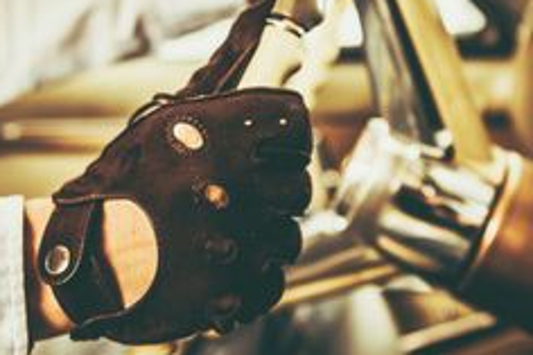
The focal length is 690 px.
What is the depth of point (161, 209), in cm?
32.4
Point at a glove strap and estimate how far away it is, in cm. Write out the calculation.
Pixel: (77, 265)
Edge pixels: (66, 204), (93, 338)
Apparent span = √((93 − 66)² + (338 − 204)²) = 137 px
True span ≈ 6.5 cm
Distance = focal length × true span / apparent span = 690 × 6.5 / 137 = 32.7 cm
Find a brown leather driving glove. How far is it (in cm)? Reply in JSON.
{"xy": [188, 204], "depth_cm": 32.5}
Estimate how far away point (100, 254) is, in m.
0.337
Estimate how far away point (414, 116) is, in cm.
46.6
